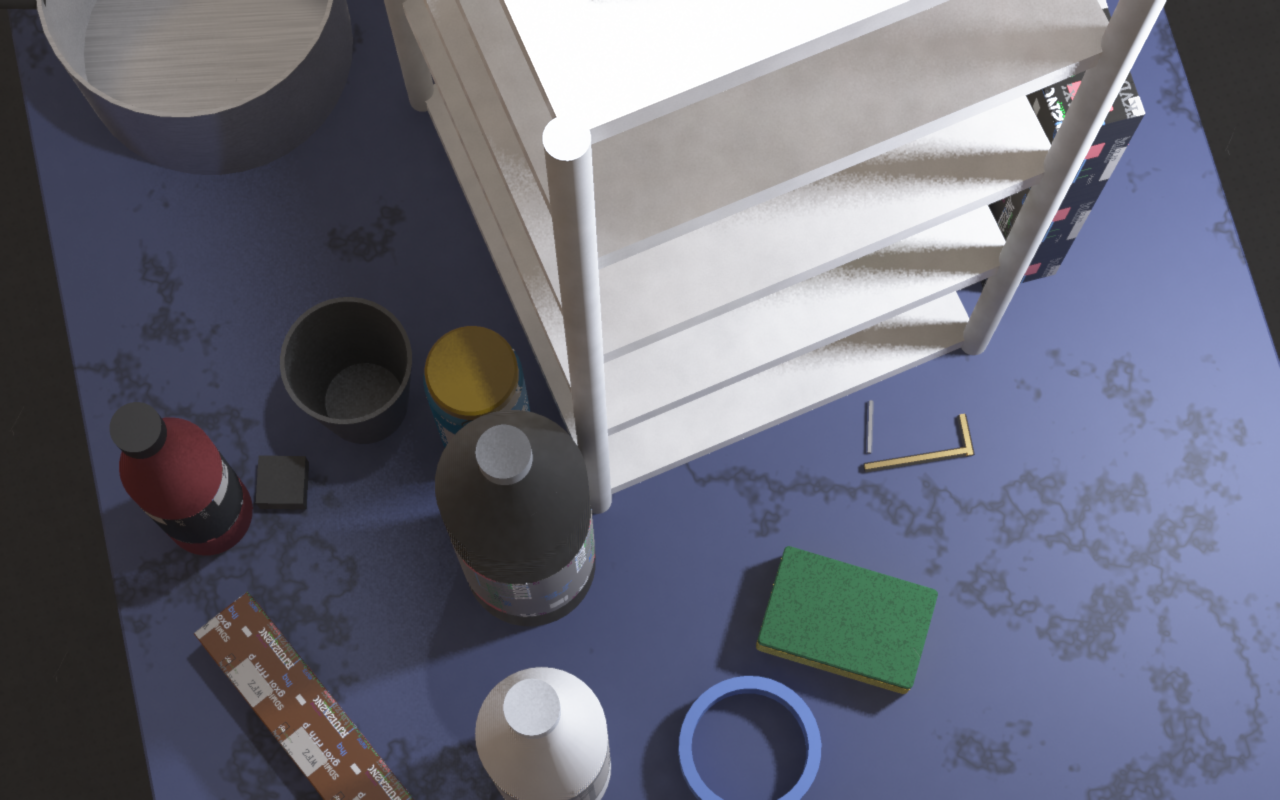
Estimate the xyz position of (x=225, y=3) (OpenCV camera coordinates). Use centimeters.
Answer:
(-29.7, -28.4, 163.7)

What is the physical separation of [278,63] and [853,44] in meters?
0.646

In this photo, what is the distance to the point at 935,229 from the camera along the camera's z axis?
1.408 meters

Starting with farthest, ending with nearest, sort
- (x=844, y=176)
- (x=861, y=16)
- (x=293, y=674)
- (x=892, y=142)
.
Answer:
1. (x=293, y=674)
2. (x=844, y=176)
3. (x=892, y=142)
4. (x=861, y=16)

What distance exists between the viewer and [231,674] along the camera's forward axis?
147.9 centimetres

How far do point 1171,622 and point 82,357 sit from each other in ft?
2.493

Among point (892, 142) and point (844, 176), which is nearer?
point (892, 142)

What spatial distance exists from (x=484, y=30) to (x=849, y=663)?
1.858ft

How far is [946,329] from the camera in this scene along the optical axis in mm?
1559

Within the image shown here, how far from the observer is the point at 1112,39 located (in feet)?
3.521

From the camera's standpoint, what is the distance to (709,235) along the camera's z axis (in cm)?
123.7

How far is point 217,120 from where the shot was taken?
150.9cm

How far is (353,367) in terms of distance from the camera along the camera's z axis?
1567 millimetres

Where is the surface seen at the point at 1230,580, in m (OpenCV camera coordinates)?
(0.395, 0.121, 1.532)

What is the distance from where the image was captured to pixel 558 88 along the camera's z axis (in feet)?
2.995

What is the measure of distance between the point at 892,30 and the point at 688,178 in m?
0.123

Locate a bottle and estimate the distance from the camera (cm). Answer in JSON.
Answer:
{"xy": [519, 515], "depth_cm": 127.2}

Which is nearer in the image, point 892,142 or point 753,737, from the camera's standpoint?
point 892,142
